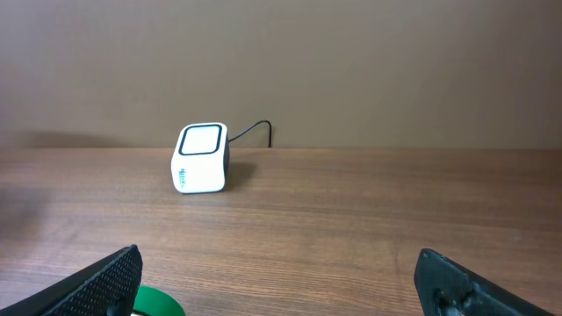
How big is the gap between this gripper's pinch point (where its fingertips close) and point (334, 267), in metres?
0.259

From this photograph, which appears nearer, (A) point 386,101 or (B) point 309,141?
(A) point 386,101

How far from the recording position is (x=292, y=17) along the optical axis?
52.2cm

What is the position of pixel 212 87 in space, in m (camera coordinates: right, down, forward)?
(-0.142, -0.150, 0.611)

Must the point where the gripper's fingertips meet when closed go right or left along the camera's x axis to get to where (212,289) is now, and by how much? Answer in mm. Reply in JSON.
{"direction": "left", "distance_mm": 71}

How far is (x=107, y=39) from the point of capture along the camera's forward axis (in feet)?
1.966

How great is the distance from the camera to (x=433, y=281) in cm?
8.4

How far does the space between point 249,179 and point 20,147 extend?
2.333 ft

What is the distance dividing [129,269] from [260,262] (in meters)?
0.272

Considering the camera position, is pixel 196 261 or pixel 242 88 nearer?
pixel 196 261

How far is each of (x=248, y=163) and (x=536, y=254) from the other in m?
0.454

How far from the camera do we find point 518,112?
1.750ft

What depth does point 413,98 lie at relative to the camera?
0.554m

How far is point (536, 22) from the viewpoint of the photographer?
46.5 centimetres

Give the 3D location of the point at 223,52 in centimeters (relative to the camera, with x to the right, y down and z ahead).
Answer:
(-11.0, -21.1, 57.2)

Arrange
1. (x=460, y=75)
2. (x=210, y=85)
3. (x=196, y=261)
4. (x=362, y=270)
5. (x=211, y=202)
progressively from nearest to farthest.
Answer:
(x=362, y=270) → (x=196, y=261) → (x=211, y=202) → (x=460, y=75) → (x=210, y=85)

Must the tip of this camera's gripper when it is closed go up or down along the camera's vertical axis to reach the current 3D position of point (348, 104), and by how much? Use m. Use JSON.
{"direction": "up", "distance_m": 0.141}

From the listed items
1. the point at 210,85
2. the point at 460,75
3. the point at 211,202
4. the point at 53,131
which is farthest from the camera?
the point at 53,131

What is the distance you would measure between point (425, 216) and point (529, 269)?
0.391ft

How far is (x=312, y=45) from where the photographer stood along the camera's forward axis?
0.538 m

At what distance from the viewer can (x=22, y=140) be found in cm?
76.7

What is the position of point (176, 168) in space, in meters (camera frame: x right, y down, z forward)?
(-0.169, 0.020, 0.476)

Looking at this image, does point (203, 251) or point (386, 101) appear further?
point (386, 101)

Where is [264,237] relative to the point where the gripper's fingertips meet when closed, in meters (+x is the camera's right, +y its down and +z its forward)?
(-0.018, 0.073, 0.288)

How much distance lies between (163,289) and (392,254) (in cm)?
26.7

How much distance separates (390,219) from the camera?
0.397m

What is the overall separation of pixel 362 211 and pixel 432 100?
0.291 m
